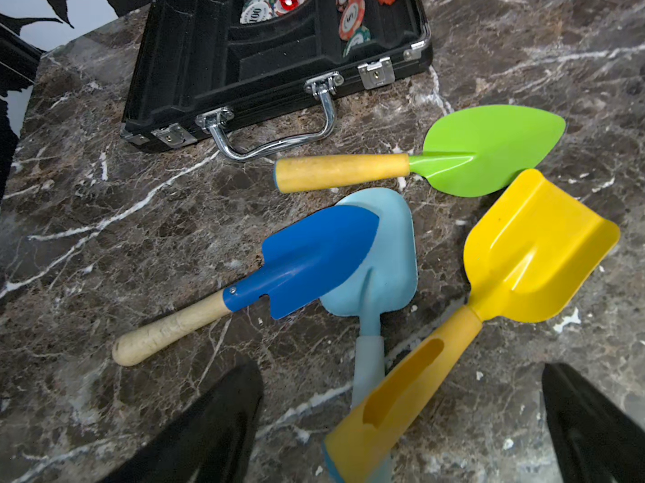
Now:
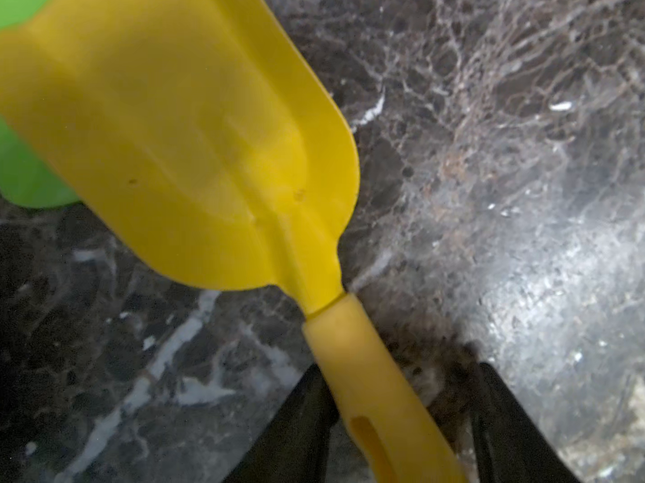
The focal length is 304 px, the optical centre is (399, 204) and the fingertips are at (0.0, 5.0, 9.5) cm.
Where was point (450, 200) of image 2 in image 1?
out of view
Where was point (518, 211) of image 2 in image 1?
out of view
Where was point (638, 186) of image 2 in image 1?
out of view
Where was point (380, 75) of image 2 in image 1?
[612, 169]
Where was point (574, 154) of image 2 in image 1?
out of view
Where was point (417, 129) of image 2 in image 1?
[631, 193]
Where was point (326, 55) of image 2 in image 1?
[585, 159]
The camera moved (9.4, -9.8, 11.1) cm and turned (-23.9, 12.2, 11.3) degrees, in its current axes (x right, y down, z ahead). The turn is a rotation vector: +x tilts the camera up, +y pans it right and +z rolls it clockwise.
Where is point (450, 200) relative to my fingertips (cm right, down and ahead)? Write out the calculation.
Same point in image 1: out of view, so can't triangulate
Estimated depth ≈ 9.5 cm
Right of the camera = (x − centre x) × depth ÷ focal length = (450 − 399) × 9.5 ÷ 304 = 1.6 cm
Down from the camera = (y − centre y) × depth ÷ focal length = (200 − 204) × 9.5 ÷ 304 = -0.1 cm
Offset = (right, down, depth) − fingertips = (1.6, -0.1, 9.5) − (0.0, 5.0, 9.5) = (1.6, -5.1, 0.0) cm
Between the fingers? no
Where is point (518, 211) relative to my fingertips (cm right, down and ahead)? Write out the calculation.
Same point in image 1: out of view, so can't triangulate
Estimated depth ≈ 9.4 cm
Right of the camera = (x − centre x) × depth ÷ focal length = (518 − 399) × 9.4 ÷ 304 = 3.7 cm
Down from the camera = (y − centre y) × depth ÷ focal length = (211 − 204) × 9.4 ÷ 304 = 0.2 cm
Offset = (right, down, depth) − fingertips = (3.7, 0.2, 9.4) − (0.0, 5.0, 9.5) = (3.7, -4.8, -0.1) cm
Between the fingers? no
